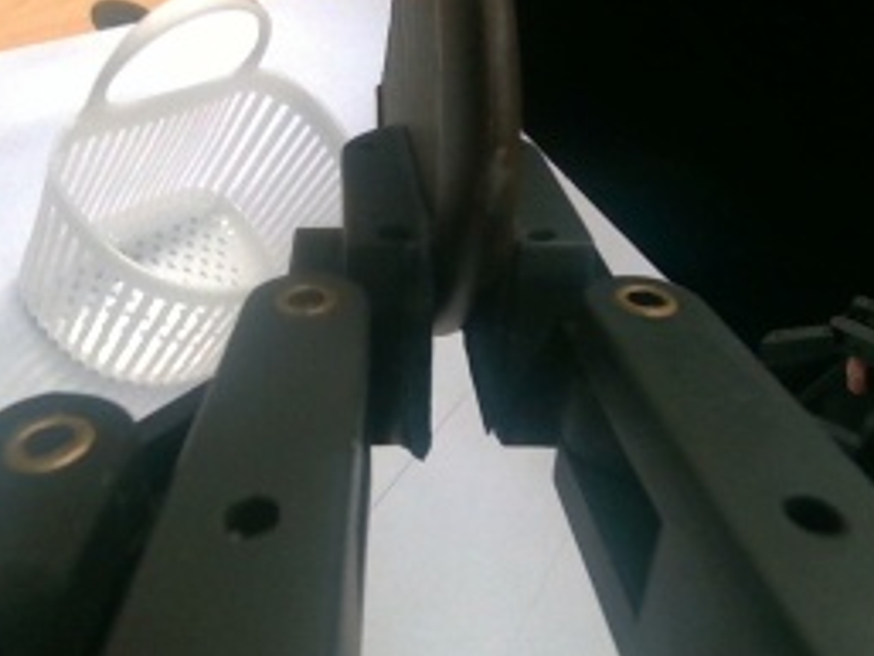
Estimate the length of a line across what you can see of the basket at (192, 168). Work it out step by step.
Physical size ≈ 14.9 cm
Opposite edges: (55, 337), (276, 75)
Size in pixels = √((276 − 55)² + (337 − 75)²) = 343 px
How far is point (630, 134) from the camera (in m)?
1.101
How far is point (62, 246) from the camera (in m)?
0.261
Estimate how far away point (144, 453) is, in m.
0.066
